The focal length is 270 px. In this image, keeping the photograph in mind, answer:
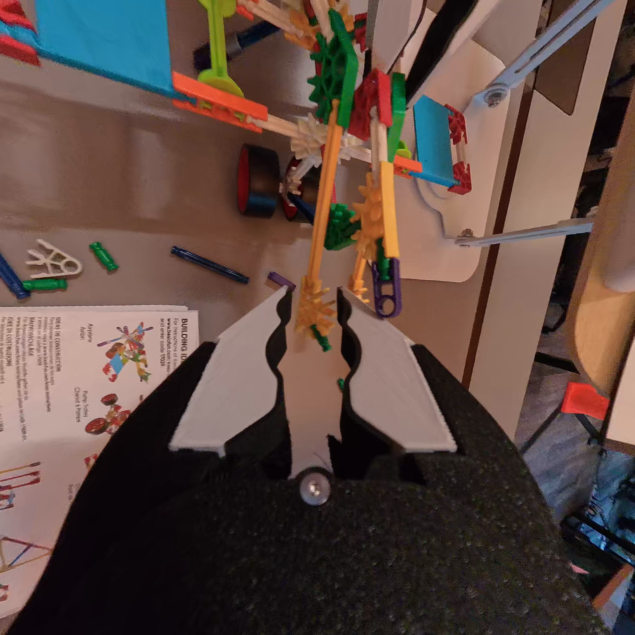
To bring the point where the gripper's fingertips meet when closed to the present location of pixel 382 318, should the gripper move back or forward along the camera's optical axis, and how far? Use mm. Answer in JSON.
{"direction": "back", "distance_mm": 44}

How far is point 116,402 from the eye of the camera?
0.575ft

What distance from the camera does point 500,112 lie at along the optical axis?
0.945 ft

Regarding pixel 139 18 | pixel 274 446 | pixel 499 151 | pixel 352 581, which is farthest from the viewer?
pixel 499 151

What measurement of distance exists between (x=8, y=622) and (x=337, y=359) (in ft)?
0.954

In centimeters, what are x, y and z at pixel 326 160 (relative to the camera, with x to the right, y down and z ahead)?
(0.4, -7.2, 12.2)

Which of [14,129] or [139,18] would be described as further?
[14,129]

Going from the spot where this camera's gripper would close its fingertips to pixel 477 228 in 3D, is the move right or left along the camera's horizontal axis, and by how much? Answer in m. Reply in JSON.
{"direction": "right", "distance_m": 0.186}

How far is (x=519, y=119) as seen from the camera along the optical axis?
1.018 feet

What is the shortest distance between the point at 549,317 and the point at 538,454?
138.4 cm

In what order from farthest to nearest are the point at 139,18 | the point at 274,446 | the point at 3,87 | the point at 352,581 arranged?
the point at 3,87, the point at 139,18, the point at 274,446, the point at 352,581

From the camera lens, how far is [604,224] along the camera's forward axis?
0.132m

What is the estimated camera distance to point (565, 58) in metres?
0.323

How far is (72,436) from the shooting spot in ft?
0.545

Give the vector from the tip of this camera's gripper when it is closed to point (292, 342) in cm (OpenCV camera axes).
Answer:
(-2.3, 3.7, 8.5)

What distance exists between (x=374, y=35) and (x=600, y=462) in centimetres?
512.1

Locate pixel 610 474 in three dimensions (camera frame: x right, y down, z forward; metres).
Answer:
(3.940, 2.112, 3.585)

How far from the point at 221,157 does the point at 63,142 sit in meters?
0.085

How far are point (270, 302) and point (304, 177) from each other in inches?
4.34

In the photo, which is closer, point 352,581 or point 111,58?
point 352,581

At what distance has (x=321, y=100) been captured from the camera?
122 millimetres

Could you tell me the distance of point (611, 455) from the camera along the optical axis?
3.448m

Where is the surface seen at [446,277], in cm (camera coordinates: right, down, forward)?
(14.7, -4.6, 30.4)

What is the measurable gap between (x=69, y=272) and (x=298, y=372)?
176 mm

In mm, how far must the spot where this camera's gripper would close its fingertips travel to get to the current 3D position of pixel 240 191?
98

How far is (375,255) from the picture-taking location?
0.360ft

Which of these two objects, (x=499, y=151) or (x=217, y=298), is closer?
(x=217, y=298)
